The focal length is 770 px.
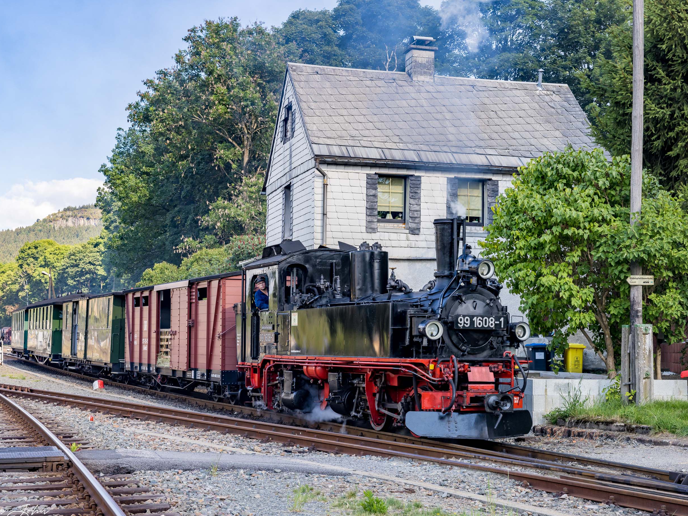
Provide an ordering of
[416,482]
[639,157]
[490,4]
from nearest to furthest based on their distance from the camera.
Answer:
[416,482], [639,157], [490,4]

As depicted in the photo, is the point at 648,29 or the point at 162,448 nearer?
the point at 162,448

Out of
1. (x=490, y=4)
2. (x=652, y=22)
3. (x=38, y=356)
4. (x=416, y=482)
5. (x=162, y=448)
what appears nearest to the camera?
(x=416, y=482)

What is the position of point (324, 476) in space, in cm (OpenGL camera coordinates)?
(-20, -223, -789)

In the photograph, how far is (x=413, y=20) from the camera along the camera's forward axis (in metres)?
48.4

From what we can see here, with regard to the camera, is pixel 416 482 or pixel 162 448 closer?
pixel 416 482

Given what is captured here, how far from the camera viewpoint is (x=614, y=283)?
13.2 metres

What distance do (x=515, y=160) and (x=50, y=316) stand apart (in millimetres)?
20761

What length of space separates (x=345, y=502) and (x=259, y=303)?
7.63m

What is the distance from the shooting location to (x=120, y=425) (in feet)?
41.3

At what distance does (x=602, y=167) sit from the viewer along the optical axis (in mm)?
13220

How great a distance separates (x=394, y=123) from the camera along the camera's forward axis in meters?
20.9

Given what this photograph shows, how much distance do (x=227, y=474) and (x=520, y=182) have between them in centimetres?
804

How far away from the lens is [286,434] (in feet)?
34.4

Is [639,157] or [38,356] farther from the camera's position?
[38,356]

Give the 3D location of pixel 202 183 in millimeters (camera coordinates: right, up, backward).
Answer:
(-7983, 4190, -43999)

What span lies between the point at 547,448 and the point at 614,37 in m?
9.85

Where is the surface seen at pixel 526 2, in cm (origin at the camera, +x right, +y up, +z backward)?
(949, 1327, -4025)

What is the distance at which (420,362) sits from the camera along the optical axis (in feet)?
32.6

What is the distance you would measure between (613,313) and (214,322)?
8005mm

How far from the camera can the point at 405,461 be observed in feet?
29.3

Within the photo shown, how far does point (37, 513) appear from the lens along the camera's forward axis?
240 inches

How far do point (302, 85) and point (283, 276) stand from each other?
1002cm
